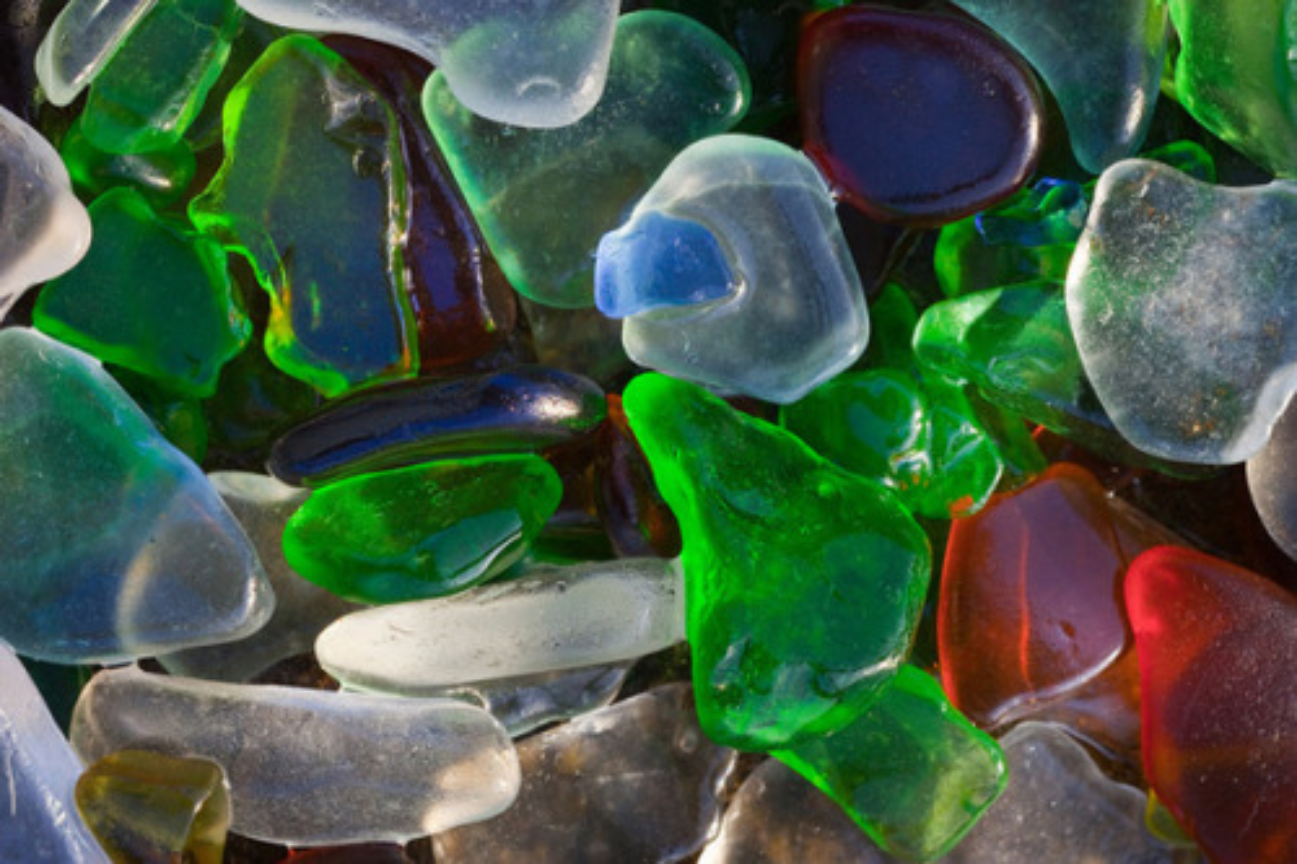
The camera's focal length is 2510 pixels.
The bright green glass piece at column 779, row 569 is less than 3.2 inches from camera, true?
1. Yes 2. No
2. No
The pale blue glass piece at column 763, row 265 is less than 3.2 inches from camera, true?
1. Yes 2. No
2. No
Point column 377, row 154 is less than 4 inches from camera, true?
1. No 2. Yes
1. No
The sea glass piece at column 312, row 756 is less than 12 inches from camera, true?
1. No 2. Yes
2. Yes
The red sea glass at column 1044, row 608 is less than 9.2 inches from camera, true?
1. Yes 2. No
1. Yes
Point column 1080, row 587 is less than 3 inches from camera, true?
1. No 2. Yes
1. No
